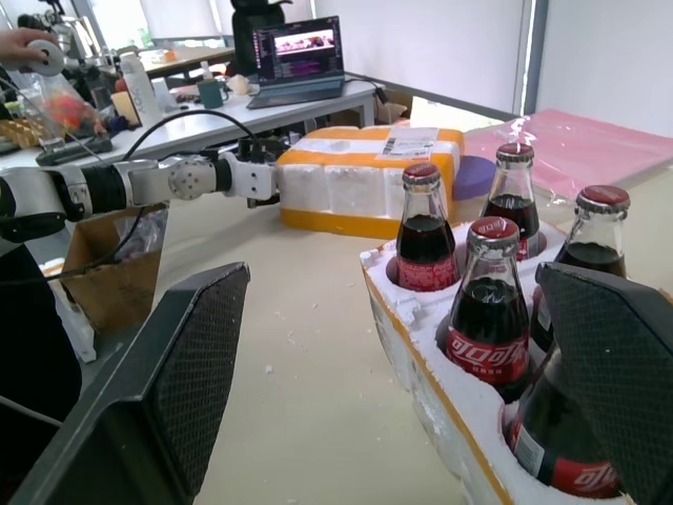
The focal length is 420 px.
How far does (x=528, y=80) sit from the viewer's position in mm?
1006

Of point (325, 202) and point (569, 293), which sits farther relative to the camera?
point (325, 202)

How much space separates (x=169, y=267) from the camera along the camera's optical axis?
59.9 centimetres

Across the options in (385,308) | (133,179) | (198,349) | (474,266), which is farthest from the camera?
(133,179)

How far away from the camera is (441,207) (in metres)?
0.322

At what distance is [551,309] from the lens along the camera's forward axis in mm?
98

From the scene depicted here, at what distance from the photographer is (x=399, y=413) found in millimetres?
349

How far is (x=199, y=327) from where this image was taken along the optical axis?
0.233 ft

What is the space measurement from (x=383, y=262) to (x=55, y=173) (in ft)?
1.215

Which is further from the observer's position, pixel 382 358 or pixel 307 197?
pixel 307 197

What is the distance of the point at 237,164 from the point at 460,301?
41.5cm

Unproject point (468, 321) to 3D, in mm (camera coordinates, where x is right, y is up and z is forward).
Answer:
(82, -42, 250)

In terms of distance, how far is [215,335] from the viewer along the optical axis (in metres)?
0.077

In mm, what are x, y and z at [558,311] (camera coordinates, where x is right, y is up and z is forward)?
(52, -14, 94)

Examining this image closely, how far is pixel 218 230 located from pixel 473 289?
508mm

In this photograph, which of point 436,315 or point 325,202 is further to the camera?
point 325,202

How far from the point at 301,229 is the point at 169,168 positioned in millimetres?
205

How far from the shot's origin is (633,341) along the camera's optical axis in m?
0.069

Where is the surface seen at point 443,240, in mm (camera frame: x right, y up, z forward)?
(86, 9, 321)

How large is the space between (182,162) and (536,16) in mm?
867

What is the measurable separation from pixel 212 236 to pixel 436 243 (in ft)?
1.416

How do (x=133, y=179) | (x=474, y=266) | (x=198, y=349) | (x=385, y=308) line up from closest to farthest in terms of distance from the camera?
(x=198, y=349)
(x=474, y=266)
(x=385, y=308)
(x=133, y=179)

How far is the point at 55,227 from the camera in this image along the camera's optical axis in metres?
0.440
